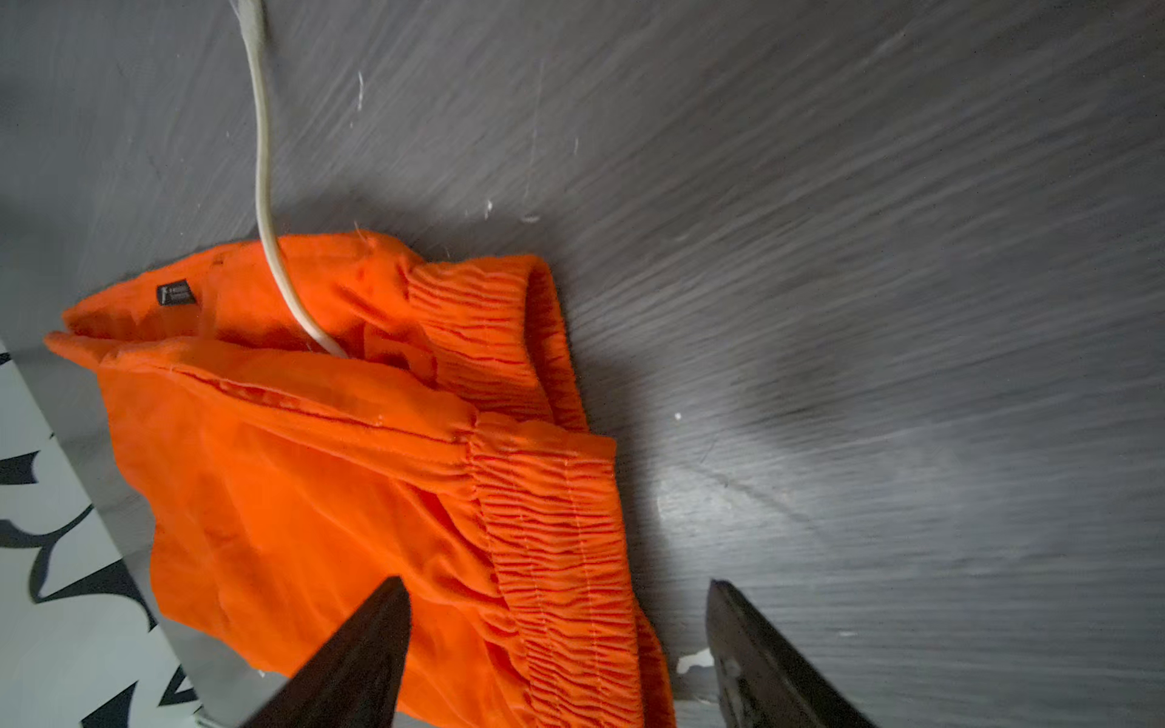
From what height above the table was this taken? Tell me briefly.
The camera is at 12.6 cm.

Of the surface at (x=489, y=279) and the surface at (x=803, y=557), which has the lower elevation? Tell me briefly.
It's the surface at (x=803, y=557).

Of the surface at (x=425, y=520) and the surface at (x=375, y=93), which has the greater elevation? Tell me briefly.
The surface at (x=425, y=520) is higher.

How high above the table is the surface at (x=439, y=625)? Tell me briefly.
Its height is 2.2 cm.

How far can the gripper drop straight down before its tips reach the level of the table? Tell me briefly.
The drop is 6.2 cm.

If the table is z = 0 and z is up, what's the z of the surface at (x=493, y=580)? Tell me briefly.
Its height is 3.5 cm.

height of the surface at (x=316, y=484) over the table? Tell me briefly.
Its height is 3.2 cm.

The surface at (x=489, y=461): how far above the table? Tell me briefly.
It's 3.6 cm up.

